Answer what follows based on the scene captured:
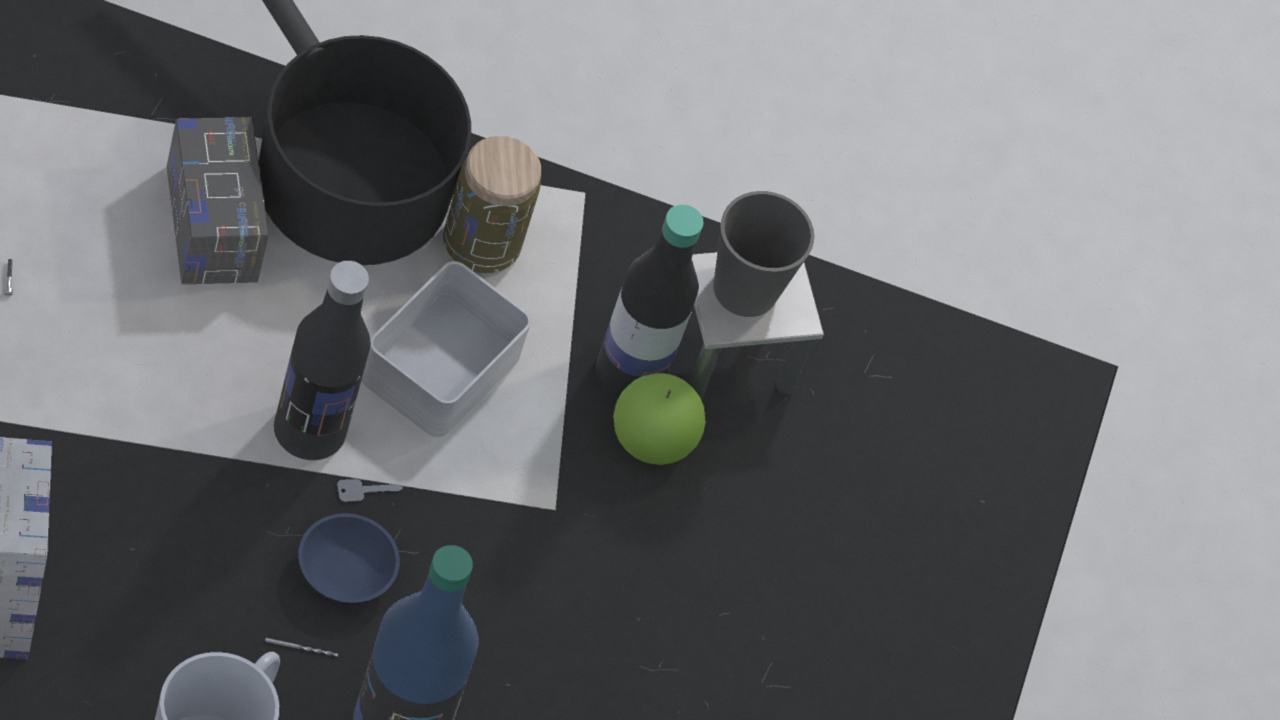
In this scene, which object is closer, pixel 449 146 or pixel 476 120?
pixel 449 146

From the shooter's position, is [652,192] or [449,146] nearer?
[449,146]

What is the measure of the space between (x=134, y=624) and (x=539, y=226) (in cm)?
52.6

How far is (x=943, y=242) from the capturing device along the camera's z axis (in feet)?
17.782

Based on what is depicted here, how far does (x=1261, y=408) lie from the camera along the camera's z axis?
5.385 m

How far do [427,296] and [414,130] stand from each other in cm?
18.5

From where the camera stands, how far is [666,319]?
418.6 centimetres

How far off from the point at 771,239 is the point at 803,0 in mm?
1344

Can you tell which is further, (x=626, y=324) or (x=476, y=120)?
(x=476, y=120)

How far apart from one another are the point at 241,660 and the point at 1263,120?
1940 mm

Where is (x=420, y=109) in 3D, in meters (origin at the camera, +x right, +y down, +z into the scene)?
(-0.185, -0.211, 4.372)

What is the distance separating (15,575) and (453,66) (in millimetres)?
1572

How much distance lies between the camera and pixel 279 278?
14.079ft

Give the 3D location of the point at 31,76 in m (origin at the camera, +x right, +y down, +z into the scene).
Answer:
(-0.511, -0.238, 4.352)

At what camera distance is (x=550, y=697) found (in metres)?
4.132

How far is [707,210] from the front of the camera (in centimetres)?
538.5

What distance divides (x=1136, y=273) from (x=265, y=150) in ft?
4.699

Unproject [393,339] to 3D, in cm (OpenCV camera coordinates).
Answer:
(-20.3, -1.7, 426.8)

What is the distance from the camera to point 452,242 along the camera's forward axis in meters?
4.313

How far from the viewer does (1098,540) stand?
5261mm

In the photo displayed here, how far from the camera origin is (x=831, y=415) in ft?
14.184
